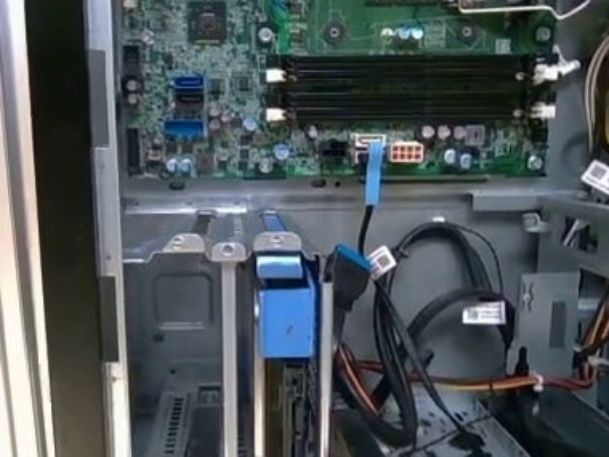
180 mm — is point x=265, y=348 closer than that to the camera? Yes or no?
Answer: No
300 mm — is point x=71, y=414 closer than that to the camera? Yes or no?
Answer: Yes
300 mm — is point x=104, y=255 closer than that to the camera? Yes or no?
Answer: Yes
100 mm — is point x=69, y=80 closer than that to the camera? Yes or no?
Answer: No
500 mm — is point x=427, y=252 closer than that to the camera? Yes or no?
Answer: Yes
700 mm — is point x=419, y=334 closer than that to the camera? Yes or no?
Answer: Yes
